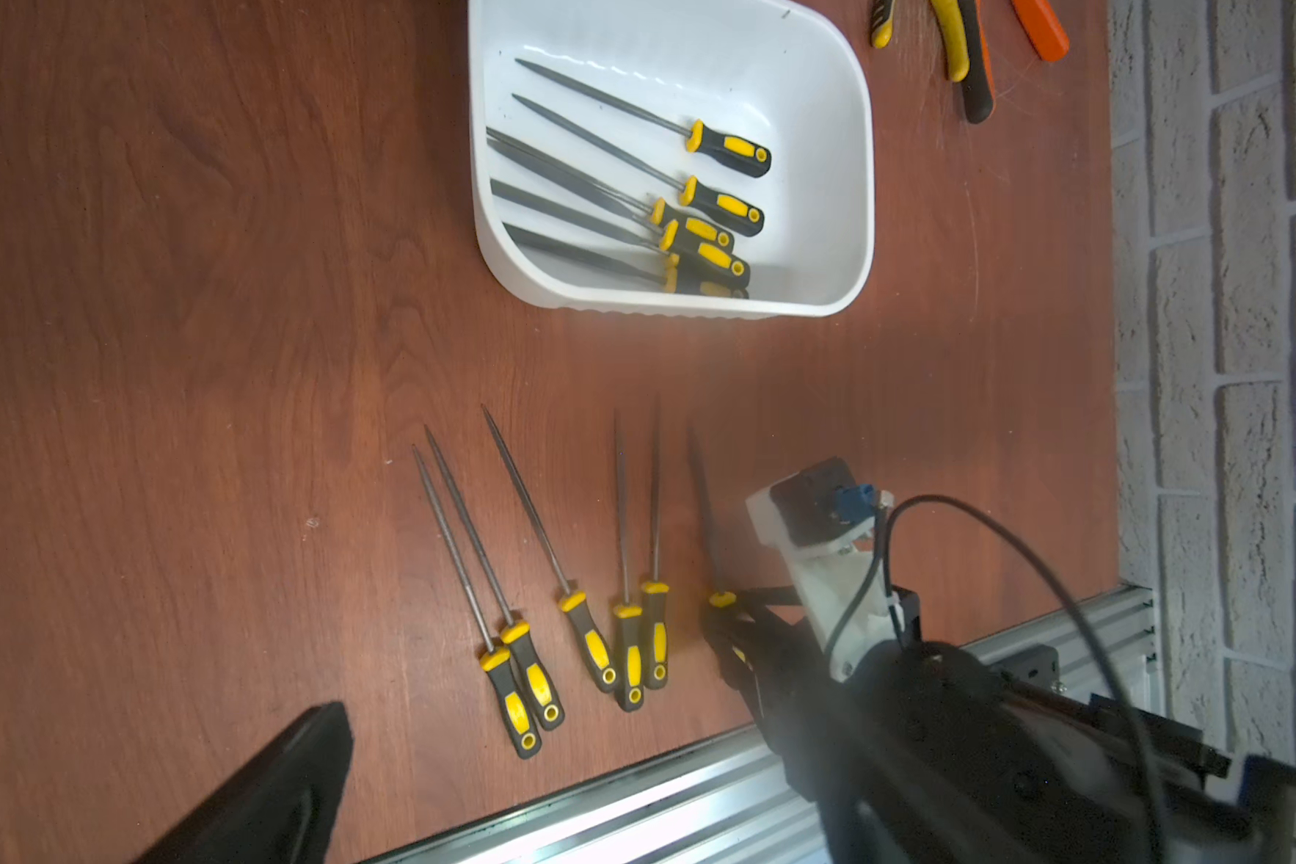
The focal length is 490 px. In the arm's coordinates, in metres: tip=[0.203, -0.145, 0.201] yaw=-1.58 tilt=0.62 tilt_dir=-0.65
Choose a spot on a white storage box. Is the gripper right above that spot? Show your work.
White storage box: pixel (726, 56)
Going straight down, the gripper lands at: (445, 542)
Offset right in the picture ≈ 0.169 m
Offset up in the picture ≈ 0.280 m
Picture right, in the arm's axes = (cos(yaw), sin(yaw)) = (cos(-1.58), sin(-1.58)) = (-0.009, -1.000)
Picture up, in the arm's axes = (-sin(yaw), cos(yaw)) = (1.000, -0.009)
Move = offset right × picture right + offset up × picture up = 0.169 × (-0.009, -1.000) + 0.280 × (1.000, -0.009) = (0.278, -0.172) m
Target = tip + move = (0.203, -0.145) + (0.278, -0.172) = (0.481, -0.317) m
Length of the move = √(0.278² + (-0.172)²) = 0.327 m
Lined up (within 0.02 m)? 0.327 ≥ 0.02, so no
